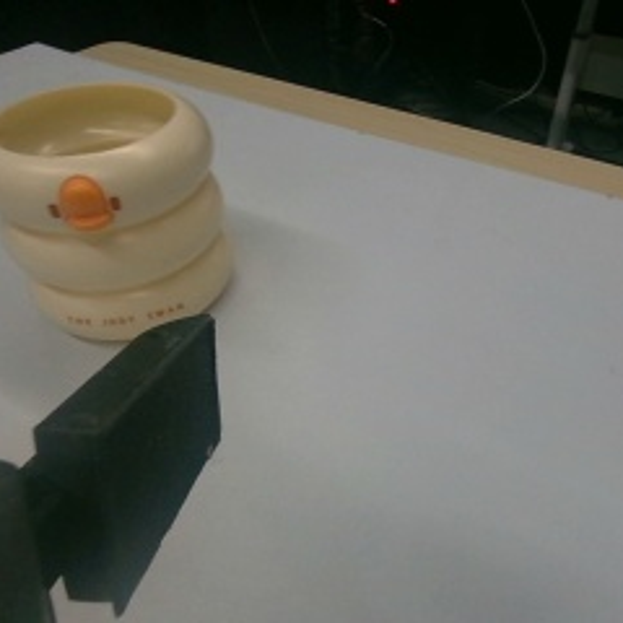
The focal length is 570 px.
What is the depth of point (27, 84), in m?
0.514
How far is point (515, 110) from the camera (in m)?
1.777
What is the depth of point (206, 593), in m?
0.195
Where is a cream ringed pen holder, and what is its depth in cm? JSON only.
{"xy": [99, 206], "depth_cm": 22.0}
